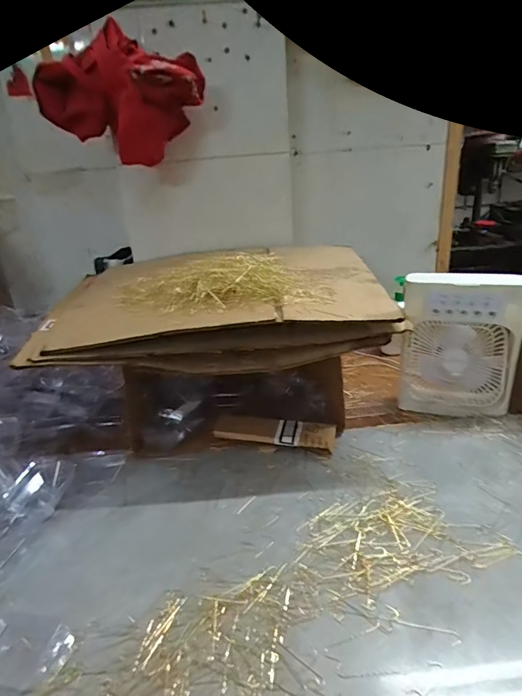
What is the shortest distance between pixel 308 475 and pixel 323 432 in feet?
0.309

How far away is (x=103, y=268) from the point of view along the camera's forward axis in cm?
90.2

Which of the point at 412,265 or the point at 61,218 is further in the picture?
the point at 412,265

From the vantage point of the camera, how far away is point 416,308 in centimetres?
73.0

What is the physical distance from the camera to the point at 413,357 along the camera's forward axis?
78.9 centimetres

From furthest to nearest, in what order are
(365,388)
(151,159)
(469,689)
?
(365,388) > (151,159) > (469,689)

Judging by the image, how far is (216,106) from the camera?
0.789 meters

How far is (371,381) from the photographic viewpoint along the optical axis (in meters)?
0.918

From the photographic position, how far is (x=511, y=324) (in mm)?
696

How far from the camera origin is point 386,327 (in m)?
0.590

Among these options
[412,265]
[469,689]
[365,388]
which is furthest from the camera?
[412,265]

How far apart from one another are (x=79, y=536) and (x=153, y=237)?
58.8 cm

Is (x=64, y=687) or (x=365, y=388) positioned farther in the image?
(x=365, y=388)

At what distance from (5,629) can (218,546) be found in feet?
0.776

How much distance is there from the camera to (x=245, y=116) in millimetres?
823

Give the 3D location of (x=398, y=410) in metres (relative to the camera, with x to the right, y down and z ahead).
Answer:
(0.268, 0.121, 0.810)

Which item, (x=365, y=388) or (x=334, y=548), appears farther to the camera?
(x=365, y=388)

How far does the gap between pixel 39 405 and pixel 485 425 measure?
0.797 m

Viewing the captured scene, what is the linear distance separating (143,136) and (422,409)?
27.85 inches

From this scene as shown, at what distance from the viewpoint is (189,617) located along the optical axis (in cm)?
43.4

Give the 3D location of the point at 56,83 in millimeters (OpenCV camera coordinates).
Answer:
(-357, -463, 729)

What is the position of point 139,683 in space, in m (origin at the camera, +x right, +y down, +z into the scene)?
(-0.112, 0.308, 0.382)

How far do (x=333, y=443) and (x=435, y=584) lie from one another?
0.255 meters
